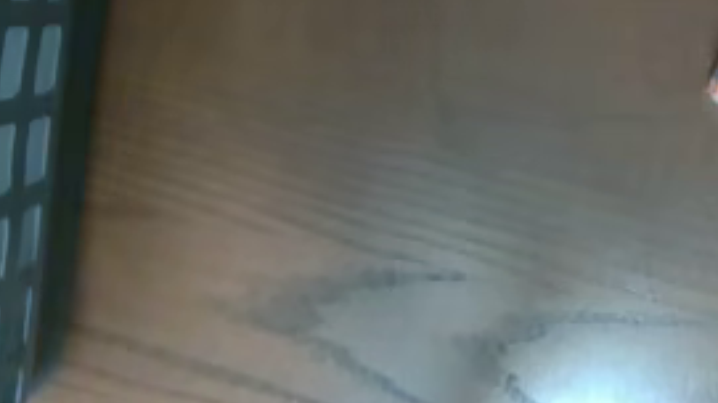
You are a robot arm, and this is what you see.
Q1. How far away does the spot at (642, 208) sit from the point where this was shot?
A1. 0.353 m.

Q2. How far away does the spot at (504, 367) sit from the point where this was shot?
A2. 0.385 m.

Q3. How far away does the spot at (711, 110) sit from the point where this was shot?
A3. 0.337 m.

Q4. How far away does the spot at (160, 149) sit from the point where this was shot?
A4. 0.417 m.

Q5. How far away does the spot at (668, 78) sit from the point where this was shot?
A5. 0.340 m.

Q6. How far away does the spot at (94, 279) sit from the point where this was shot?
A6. 0.441 m.

